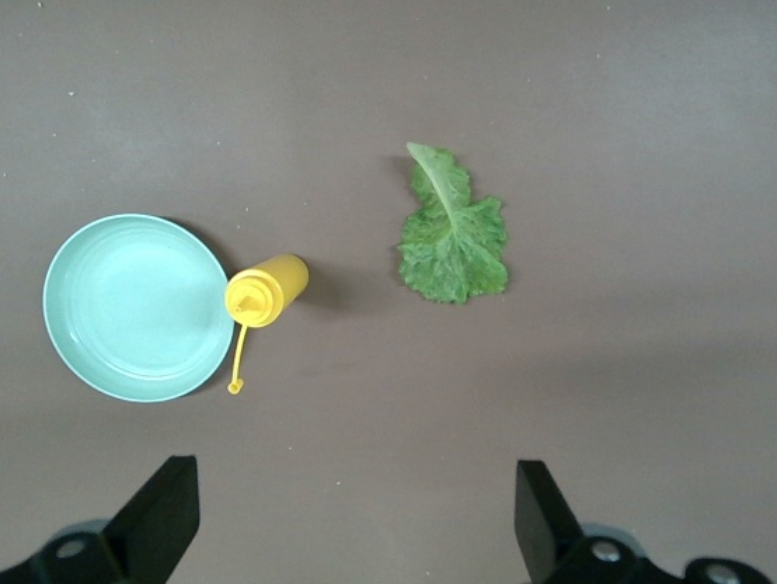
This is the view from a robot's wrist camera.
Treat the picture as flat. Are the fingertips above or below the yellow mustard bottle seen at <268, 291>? below
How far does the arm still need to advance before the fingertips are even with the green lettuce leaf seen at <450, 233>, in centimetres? 38.8 cm
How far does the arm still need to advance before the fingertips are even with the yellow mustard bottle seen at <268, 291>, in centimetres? 26.4 cm
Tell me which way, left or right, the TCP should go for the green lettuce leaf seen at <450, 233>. right
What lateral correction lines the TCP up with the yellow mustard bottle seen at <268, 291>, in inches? left by 3.4 in
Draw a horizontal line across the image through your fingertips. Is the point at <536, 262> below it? no
